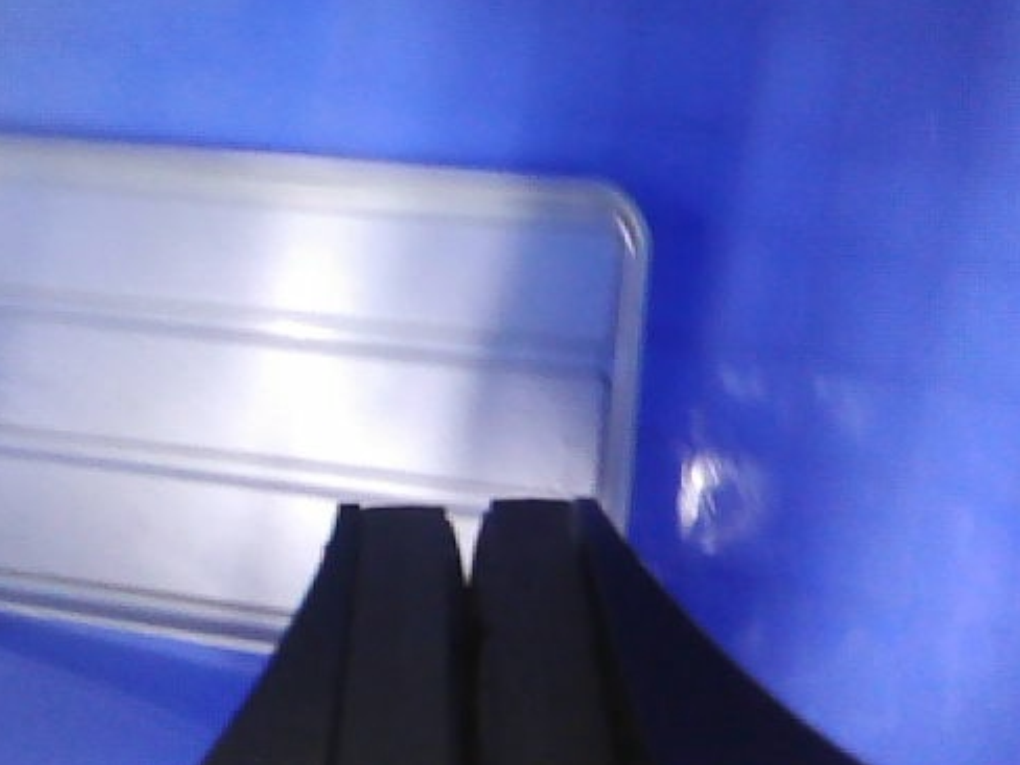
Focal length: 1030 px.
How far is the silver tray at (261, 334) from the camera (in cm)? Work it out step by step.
Real span ~ 14.2 cm
Opposite edges: (234, 639), (277, 156)
Span in pixels = sqrt((277 - 234)**2 + (639 - 156)**2) = 485 px
Distance = focal length * real span / span in pixels = 1030 * 14.2 / 485 = 30.2 cm
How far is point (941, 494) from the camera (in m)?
0.278
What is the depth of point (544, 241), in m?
0.298
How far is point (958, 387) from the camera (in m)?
0.279
